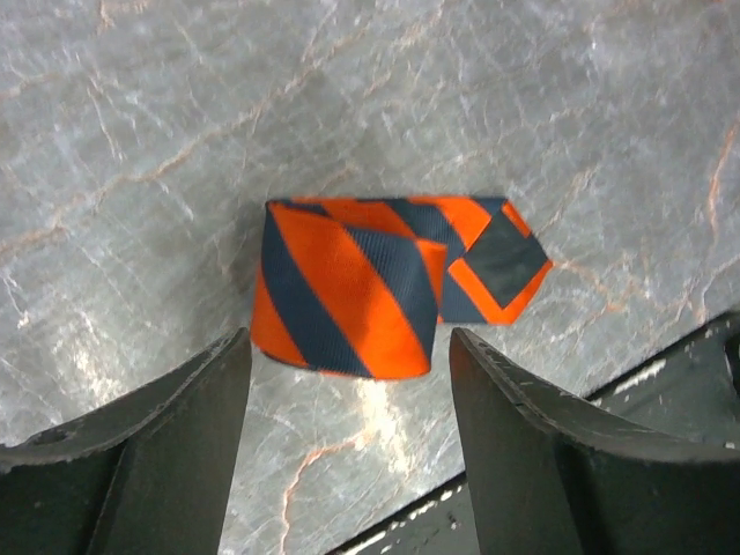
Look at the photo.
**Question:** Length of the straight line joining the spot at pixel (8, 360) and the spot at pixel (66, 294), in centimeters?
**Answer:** 3.4cm

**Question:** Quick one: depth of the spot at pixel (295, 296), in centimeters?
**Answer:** 19.2cm

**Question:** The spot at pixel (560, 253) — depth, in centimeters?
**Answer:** 29.4cm

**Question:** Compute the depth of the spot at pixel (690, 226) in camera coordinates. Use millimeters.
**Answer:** 330mm

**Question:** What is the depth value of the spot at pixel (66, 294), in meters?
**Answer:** 0.207m

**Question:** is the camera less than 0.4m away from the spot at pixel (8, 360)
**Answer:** yes

